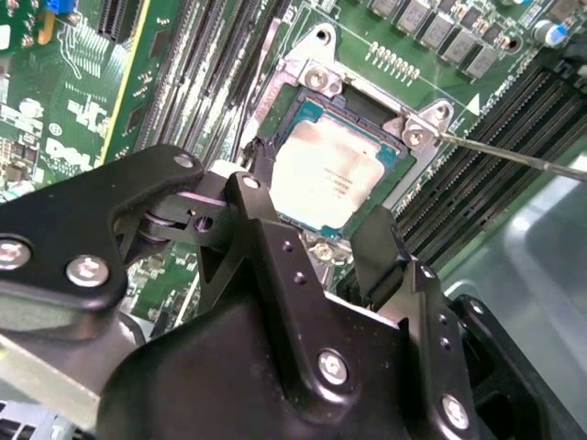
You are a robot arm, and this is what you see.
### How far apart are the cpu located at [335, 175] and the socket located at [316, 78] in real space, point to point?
The segment joining the cpu located at [335, 175] and the socket located at [316, 78] has a length of 4.1 centimetres.

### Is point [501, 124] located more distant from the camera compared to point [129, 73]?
Yep.

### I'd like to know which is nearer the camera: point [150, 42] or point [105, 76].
From the camera's viewpoint, the closer of point [150, 42] and point [105, 76] is point [150, 42].

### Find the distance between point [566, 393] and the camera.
In camera coordinates, point [566, 393] has a depth of 12.3 centimetres.

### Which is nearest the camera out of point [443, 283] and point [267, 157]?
Out of point [443, 283] and point [267, 157], closest to the camera is point [267, 157].

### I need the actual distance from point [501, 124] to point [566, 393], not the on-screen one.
Point [501, 124] and point [566, 393] sit about 10.2 centimetres from each other.

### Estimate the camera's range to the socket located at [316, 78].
Looking through the camera, the socket located at [316, 78] is about 13.8 centimetres away.

